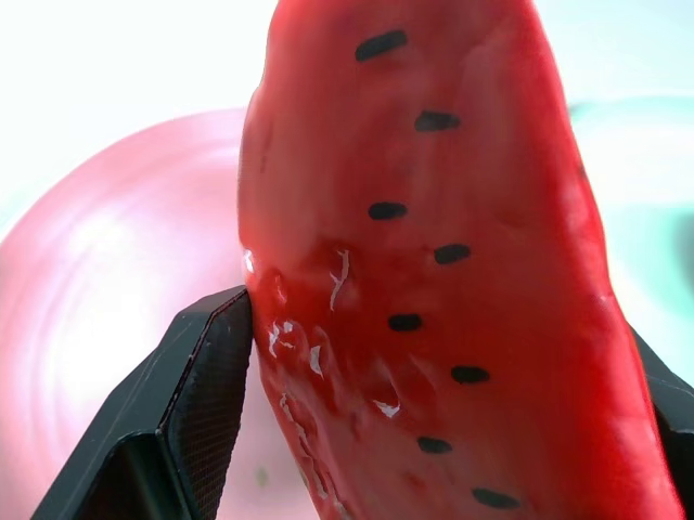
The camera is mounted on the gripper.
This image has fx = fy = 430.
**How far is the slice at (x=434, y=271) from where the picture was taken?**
6 cm

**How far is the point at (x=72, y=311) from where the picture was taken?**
16 cm

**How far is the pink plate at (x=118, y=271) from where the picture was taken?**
16 cm

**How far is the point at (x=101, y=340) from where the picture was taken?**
15 cm

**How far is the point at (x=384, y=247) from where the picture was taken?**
6 cm

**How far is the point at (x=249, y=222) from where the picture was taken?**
9 cm

